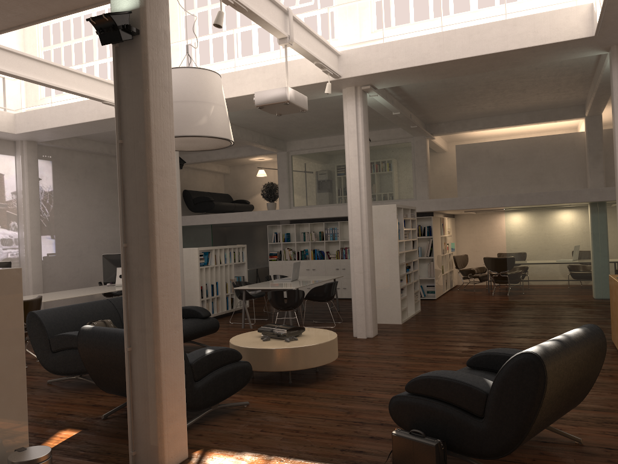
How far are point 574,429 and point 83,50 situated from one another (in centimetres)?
1405

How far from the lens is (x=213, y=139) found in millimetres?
8394

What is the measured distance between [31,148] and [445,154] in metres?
13.9

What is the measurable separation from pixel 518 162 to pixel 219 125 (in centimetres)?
1078

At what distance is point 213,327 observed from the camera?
398 inches

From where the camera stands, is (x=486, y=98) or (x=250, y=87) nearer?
(x=250, y=87)

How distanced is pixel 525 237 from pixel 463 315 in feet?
11.8

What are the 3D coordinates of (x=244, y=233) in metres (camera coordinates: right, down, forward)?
(-2.87, 0.07, 23.65)

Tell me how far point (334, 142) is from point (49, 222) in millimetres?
9041

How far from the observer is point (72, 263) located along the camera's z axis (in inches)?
636

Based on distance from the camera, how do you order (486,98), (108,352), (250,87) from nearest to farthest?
(108,352) → (250,87) → (486,98)

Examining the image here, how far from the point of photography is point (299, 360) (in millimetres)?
7313

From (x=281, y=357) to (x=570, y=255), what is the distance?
10.4m

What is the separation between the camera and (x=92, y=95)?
1063cm

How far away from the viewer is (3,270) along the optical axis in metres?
4.39

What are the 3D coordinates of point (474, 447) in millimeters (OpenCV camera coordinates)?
(1344, 1757, 4358)

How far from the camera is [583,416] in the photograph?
577 cm

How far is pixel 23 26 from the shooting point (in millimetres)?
7007

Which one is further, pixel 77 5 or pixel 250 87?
pixel 250 87

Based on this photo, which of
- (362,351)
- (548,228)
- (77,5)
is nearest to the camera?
(77,5)

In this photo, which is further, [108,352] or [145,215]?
[108,352]

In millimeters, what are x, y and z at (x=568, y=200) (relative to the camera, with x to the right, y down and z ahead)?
(6831, -833, 14071)

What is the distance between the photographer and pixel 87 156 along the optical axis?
16.9 meters
